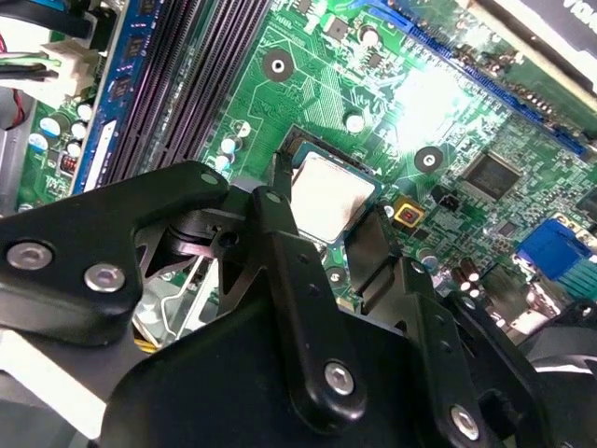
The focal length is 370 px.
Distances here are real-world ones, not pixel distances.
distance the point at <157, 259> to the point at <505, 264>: 0.169 m
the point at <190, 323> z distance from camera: 0.186 m
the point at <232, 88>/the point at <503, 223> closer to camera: the point at <232, 88>
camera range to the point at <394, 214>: 0.167 m
